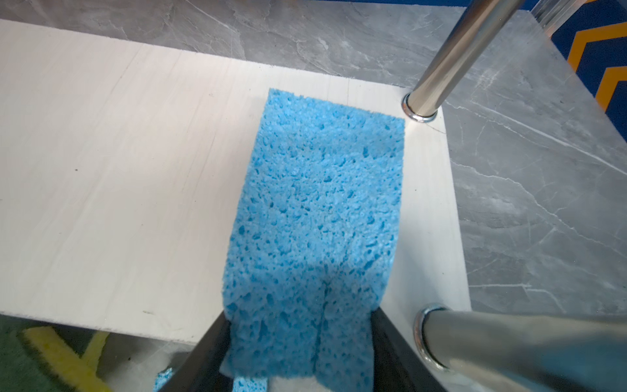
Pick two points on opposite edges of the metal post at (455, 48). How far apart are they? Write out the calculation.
True span ≈ 2.2 cm
Opposite edges: (445, 41), (473, 63)
Apparent span = √((473 - 445)² + (63 - 41)²) = 36 px
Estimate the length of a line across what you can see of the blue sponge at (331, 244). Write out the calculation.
True span ≈ 6.9 cm
Opposite edges: (233, 229), (393, 255)
Apparent span = √((393 - 233)² + (255 - 229)²) = 162 px
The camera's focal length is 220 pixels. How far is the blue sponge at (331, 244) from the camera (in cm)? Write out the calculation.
Depth = focal length × true span / apparent span = 220 × 6.9 / 162 = 9.4 cm
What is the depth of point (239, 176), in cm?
15.1
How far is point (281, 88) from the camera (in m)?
0.185
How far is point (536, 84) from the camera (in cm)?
31.3
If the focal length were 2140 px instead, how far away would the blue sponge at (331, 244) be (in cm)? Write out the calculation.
Depth = focal length × true span / apparent span = 2140 × 6.9 / 162 = 91.1 cm
